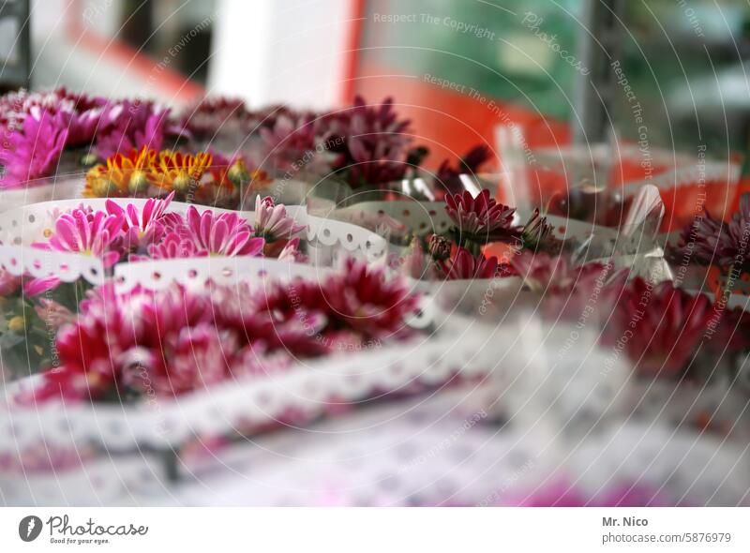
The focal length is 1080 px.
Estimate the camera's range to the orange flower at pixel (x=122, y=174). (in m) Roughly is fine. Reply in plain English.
Maybe 0.70 m.
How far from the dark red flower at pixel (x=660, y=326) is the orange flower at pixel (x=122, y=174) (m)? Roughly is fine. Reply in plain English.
About 0.36 m apart.
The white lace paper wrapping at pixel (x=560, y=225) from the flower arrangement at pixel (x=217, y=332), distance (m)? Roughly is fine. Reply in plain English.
They're about 0.24 m apart.
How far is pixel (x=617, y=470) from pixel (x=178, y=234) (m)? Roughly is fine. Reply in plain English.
Straight line: 0.32 m.
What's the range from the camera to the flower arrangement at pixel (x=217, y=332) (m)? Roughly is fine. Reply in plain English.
The depth is 0.64 m.
